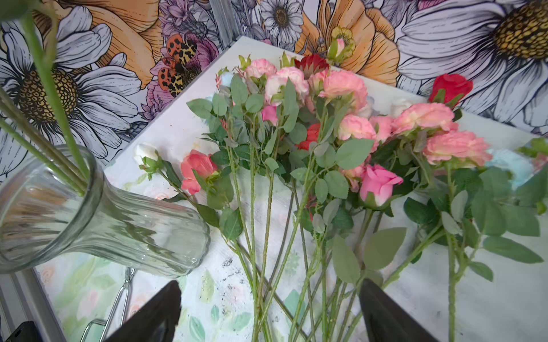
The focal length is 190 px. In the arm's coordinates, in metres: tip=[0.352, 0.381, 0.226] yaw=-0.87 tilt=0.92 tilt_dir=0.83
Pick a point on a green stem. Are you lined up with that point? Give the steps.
Green stem: at (77, 188)
Going straight down, the gripper lands at: (294, 281)
Error right in the picture ≈ -0.157 m
Error up in the picture ≈ 0.064 m
Picture right, in the arm's axes = (cos(yaw), sin(yaw)) = (cos(-0.87), sin(-0.87)) = (0.645, -0.764)
Picture up, in the arm's axes = (-sin(yaw), cos(yaw)) = (0.764, 0.645)
Move = error right × picture right + error up × picture up = -0.157 × (0.645, -0.764) + 0.064 × (0.764, 0.645) = (-0.052, 0.161) m
Goal = tip + move = (0.352, 0.381) + (-0.052, 0.161) = (0.300, 0.542) m
Distance to move = √((-0.052)² + 0.161²) = 0.169 m
Lined up (within 0.02 m)? 0.169 ≥ 0.02, so no
